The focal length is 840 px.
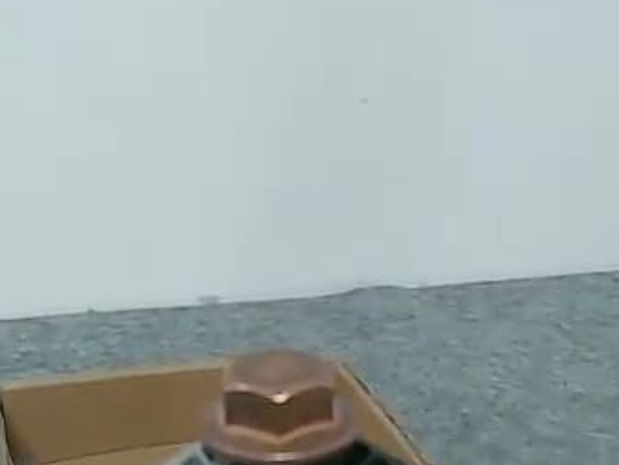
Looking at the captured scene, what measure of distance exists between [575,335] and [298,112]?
0.781 feet

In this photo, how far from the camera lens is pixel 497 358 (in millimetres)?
525

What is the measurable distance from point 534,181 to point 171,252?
272mm

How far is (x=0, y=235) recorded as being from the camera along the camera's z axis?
0.475 meters

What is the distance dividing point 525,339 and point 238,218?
205mm

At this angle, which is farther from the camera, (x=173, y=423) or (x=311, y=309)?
(x=311, y=309)

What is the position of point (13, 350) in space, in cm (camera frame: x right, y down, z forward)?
(-15.6, 6.3, 44.8)

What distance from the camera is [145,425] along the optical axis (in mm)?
382

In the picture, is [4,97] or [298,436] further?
[4,97]

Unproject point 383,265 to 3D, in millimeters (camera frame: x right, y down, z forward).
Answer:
(53, 23, 595)

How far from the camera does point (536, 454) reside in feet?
1.448

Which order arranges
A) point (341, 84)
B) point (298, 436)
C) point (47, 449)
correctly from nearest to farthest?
point (298, 436) → point (47, 449) → point (341, 84)

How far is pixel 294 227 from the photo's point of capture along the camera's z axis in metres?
0.551

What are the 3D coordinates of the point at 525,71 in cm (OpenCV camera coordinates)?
(14.4, -10.6, 56.5)

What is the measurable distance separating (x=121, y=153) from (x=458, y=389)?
0.236 metres

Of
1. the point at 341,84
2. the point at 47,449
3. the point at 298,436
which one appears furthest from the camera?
the point at 341,84

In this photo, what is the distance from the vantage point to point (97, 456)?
1.238ft

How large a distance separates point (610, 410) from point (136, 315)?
11.41 inches

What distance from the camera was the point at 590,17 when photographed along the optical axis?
566 mm

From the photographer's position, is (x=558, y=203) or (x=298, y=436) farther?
(x=558, y=203)

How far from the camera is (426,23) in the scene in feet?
1.704

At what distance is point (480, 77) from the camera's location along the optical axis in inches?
21.79

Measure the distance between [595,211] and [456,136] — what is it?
16.0 cm
